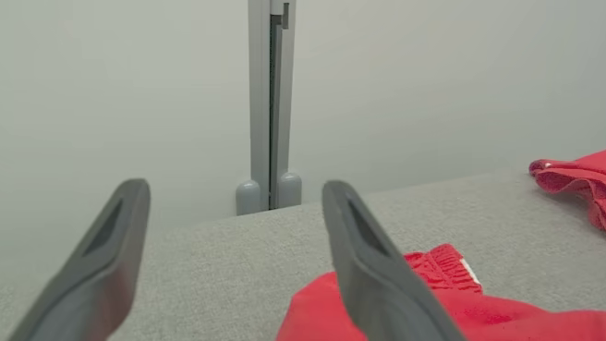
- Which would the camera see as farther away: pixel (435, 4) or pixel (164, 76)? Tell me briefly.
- Pixel (435, 4) is farther.
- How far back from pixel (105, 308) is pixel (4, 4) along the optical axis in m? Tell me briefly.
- The gap is 0.390 m.
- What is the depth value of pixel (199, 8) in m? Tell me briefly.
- 0.549 m from the camera.
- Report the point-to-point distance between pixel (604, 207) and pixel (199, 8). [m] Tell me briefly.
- Somewhere around 0.463 m.
